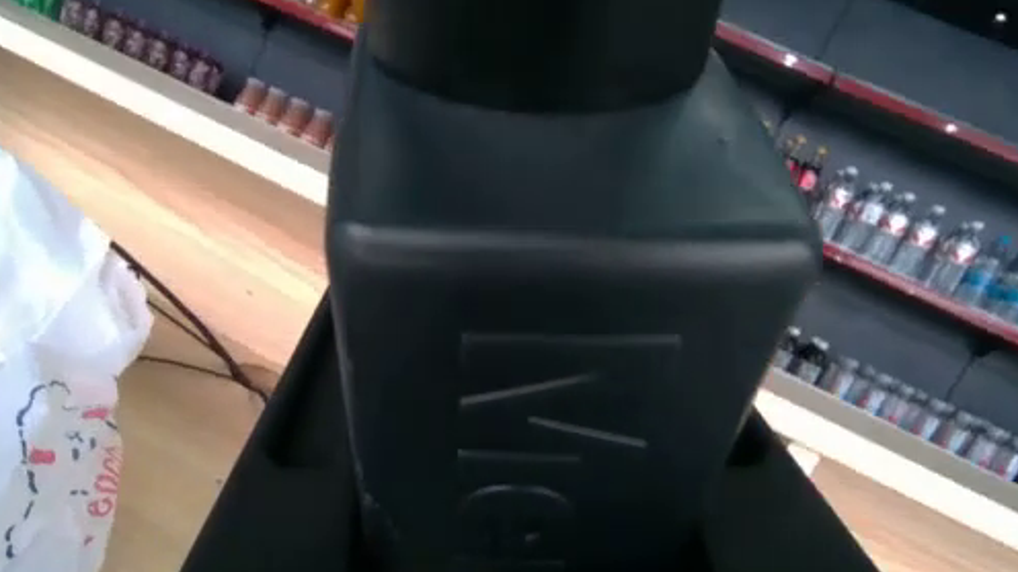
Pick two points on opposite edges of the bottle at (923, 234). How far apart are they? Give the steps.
Actual size: about 19.9 cm
Edge pixels: (901, 273), (940, 206)
Apparent size = sqrt((940 - 901)^2 + (273 - 206)^2) = 78 px
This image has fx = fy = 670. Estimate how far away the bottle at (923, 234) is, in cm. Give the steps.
Depth = focal length * actual size / apparent size = 670 * 19.9 / 78 = 170.9 cm
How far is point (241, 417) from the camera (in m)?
0.457
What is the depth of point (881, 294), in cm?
171.8
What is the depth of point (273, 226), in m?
0.529
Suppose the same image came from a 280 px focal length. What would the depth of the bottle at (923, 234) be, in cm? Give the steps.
Depth = focal length * actual size / apparent size = 280 * 19.9 / 78 = 71.4 cm
